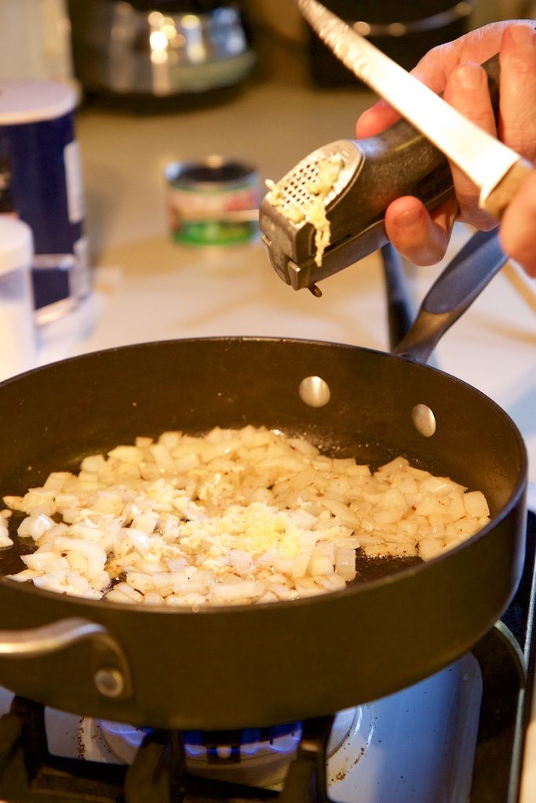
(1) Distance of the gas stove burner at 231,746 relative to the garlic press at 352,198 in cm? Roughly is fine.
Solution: 27 centimeters
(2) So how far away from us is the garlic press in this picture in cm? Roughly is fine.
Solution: 72 centimeters
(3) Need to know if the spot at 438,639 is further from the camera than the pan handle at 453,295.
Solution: no
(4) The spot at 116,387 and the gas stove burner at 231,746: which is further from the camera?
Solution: the spot at 116,387
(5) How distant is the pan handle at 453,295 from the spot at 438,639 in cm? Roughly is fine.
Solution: 29 centimeters
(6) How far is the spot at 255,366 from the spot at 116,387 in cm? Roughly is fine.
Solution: 9 centimeters
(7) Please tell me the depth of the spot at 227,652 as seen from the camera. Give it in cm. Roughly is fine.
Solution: 61 centimeters
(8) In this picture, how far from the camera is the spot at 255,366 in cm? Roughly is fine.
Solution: 90 centimeters
